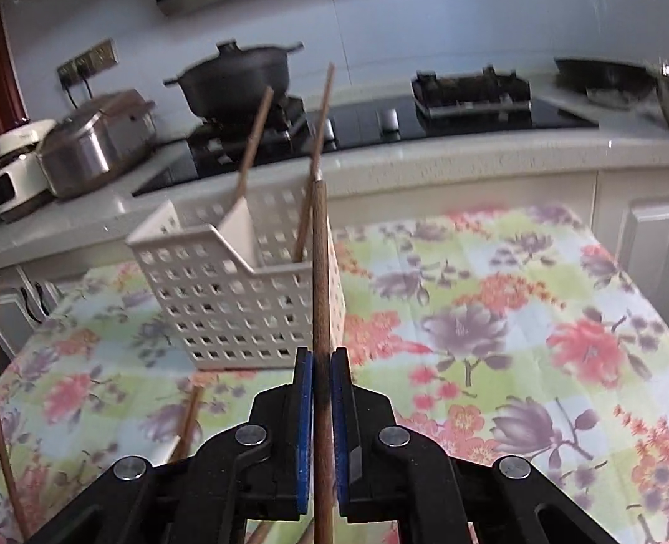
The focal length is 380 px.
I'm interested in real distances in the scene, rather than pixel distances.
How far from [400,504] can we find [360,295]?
0.347 metres

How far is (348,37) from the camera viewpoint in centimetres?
89.0

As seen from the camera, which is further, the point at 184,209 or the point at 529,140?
the point at 529,140

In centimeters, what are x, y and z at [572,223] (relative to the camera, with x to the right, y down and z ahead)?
(32.1, -6.4, 44.5)

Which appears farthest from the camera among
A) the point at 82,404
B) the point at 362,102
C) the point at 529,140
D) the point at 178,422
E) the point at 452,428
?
the point at 362,102

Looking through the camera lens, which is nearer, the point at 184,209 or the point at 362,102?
the point at 184,209

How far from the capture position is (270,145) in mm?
669

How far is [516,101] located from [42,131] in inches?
46.83

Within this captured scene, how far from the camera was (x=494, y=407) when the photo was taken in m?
0.258

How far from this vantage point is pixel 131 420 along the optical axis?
1.003 feet

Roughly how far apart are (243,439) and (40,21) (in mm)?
1532

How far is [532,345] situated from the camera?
0.979 feet

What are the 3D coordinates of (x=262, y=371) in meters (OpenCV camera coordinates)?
(-0.065, 0.091, 0.338)

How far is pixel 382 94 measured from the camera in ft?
3.085

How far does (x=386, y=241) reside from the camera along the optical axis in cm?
49.4

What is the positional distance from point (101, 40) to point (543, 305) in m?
1.323

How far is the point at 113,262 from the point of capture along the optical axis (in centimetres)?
61.9

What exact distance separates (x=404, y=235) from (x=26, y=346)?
0.589 metres

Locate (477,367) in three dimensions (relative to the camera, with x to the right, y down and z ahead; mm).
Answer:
(117, 78, 295)

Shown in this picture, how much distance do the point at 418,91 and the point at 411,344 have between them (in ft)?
1.838

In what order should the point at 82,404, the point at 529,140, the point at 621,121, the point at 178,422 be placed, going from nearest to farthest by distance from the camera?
the point at 178,422 → the point at 82,404 → the point at 529,140 → the point at 621,121

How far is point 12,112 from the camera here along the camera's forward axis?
951 mm
